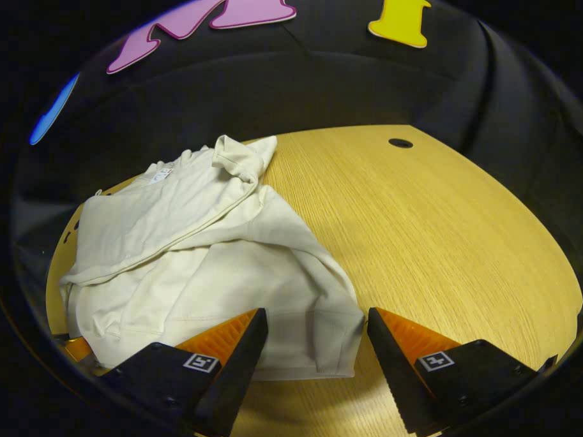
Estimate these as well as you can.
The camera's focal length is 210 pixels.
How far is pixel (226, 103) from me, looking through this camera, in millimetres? Its depth is about 339 millimetres.
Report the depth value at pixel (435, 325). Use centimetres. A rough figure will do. About 12 centimetres from the camera.
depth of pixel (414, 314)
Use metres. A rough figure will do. Roughly 0.13 metres.
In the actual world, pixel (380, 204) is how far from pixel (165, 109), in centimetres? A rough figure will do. They're about 45 centimetres apart.
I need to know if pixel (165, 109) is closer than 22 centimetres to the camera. No
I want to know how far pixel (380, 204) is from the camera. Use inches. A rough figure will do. Approximately 9 inches.
